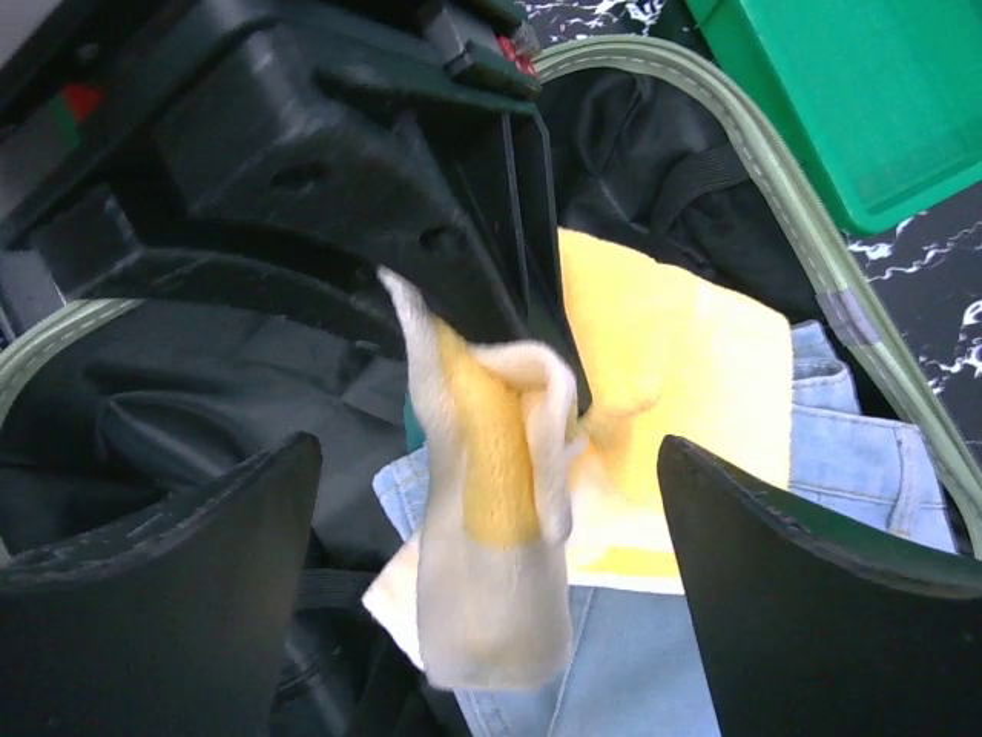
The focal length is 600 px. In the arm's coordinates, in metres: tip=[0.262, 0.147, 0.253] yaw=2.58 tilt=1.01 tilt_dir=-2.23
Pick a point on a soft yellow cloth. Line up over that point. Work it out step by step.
Soft yellow cloth: at (493, 398)
Spot straight below the gripper: (489, 453)
Offset right in the image ~ -0.002 m
Offset up in the image ~ 0.011 m
Image right, in the arm's axes = (cos(yaw), sin(yaw)) = (cos(2.58), sin(2.58)) = (-0.846, 0.533)
Image up, in the arm's axes = (-sin(yaw), cos(yaw)) = (-0.533, -0.846)
Move = offset right * image right + offset up * image up = -0.002 * (-0.846, 0.533) + 0.011 * (-0.533, -0.846) = (-0.004, -0.010) m
New position = tip + move = (0.262, 0.147) + (-0.004, -0.010) = (0.258, 0.137) m
Length of the move = sqrt((-0.004)**2 + (-0.010)**2) = 0.011 m
Lined up to begin with (within 0.02 m)? 0.011 < 0.02, so yes
